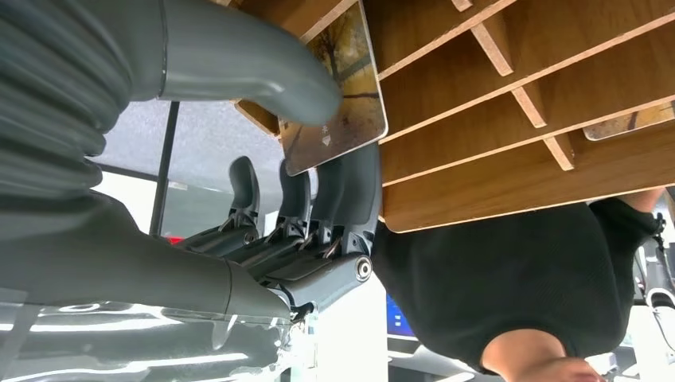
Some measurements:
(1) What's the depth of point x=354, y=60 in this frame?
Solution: 4.7 inches
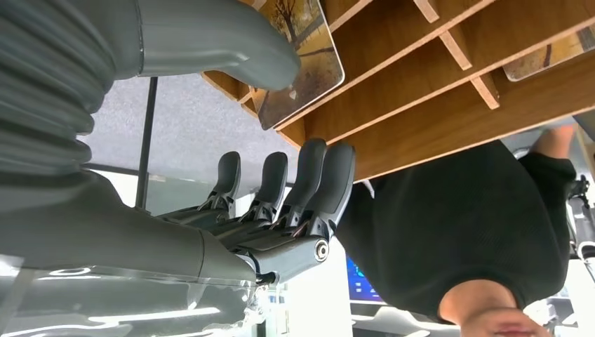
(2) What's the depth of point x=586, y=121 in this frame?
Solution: 7.1 inches
